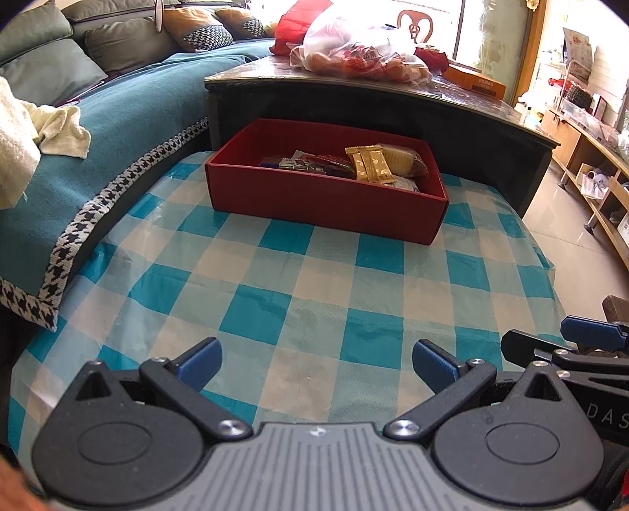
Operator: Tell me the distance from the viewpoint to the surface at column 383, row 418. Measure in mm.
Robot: about 208 millimetres
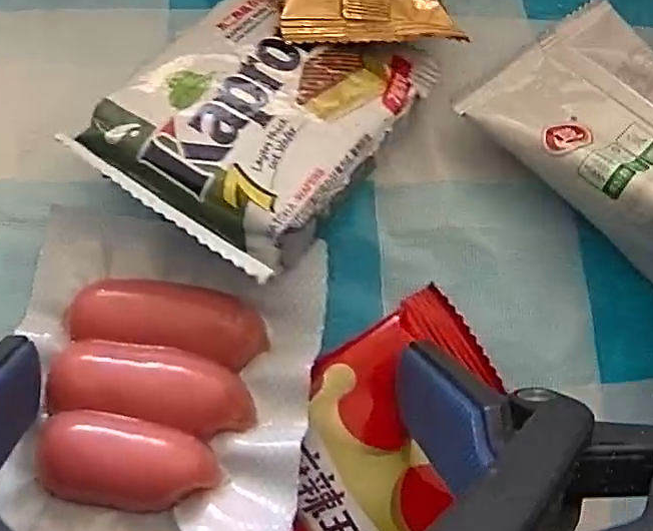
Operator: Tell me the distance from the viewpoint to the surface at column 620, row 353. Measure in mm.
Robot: about 183 millimetres
